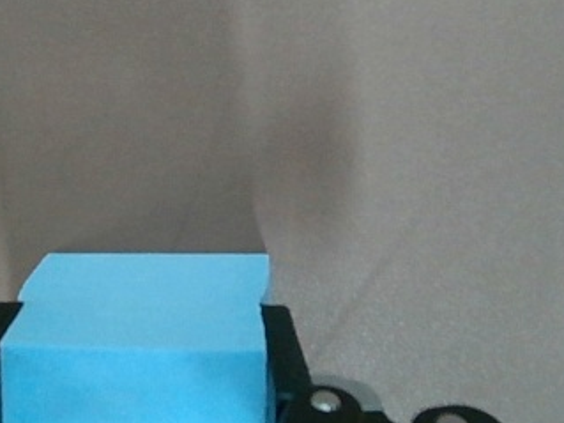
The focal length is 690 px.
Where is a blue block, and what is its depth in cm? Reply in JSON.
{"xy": [131, 351], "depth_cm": 12.8}
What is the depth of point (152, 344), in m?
0.131
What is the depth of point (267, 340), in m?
0.141
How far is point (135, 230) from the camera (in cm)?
18.8
